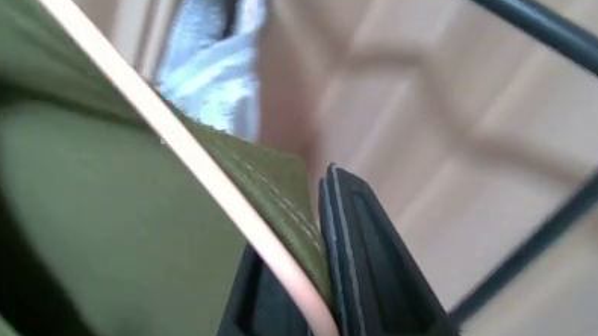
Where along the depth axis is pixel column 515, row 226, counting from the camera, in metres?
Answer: It's roughly 0.638 metres from the lens.
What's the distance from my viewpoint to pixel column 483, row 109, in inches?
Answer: Close to 23.2 inches.
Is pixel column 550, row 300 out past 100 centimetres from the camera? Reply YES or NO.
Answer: NO.
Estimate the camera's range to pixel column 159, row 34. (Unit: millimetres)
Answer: Its depth is about 785 millimetres.
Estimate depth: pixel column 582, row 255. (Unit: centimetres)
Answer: Depth: 62.1 centimetres.
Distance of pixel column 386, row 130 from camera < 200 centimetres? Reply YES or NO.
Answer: YES.
